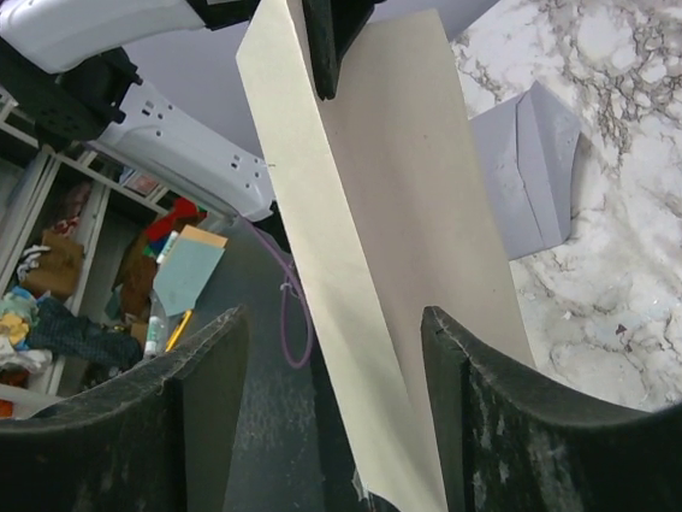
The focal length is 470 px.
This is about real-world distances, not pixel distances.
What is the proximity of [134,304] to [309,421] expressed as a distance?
2177 millimetres

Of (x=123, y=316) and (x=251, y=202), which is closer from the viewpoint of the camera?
(x=251, y=202)

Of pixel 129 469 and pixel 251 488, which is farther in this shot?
pixel 251 488

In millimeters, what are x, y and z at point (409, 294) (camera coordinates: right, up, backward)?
(25, -14, -169)

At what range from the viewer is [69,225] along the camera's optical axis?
8.797 feet

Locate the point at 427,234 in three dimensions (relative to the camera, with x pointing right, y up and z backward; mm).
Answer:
(34, 9, -185)

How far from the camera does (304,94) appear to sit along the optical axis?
5.51 inches

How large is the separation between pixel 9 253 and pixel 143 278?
608 mm

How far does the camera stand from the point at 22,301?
1.993 meters

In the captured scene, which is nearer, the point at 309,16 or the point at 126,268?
the point at 309,16

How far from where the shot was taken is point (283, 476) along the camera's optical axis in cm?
57.5

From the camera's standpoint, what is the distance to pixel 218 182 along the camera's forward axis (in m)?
0.530

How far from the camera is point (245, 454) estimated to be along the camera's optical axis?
0.639 meters

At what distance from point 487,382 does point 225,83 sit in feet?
2.619

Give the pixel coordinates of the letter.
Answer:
[385,228]

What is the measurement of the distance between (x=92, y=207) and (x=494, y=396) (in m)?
2.961

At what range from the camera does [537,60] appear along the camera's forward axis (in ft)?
1.891

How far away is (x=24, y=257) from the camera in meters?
2.190
